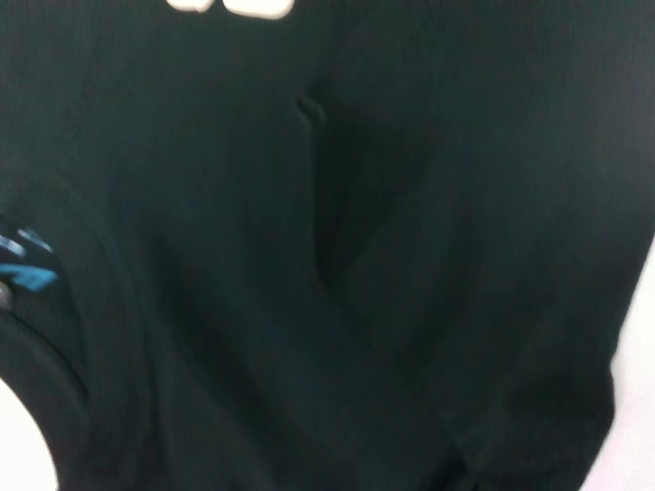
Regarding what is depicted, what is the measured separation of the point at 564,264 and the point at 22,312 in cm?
23.3

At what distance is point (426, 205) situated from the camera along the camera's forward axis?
231 millimetres

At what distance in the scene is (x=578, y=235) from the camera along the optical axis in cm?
21.1

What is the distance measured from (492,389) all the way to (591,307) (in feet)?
0.139

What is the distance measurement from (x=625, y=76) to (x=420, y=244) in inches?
3.56

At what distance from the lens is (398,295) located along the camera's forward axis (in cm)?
22.8

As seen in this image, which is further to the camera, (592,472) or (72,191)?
(72,191)

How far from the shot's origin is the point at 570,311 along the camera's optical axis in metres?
0.208

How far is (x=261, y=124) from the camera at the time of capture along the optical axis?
26.1 cm

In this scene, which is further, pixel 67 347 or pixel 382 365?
pixel 67 347

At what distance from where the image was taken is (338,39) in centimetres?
25.5

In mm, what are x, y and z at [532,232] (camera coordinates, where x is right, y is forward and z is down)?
(69, 216, -5)

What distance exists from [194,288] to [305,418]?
7.1 cm

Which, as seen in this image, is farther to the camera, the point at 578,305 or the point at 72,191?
the point at 72,191

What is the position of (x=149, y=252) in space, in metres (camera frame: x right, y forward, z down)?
(-0.079, 0.267, 0.002)

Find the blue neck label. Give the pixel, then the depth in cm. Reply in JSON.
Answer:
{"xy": [26, 261], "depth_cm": 28.9}

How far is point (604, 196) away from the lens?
21.0 centimetres

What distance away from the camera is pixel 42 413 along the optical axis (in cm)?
27.1
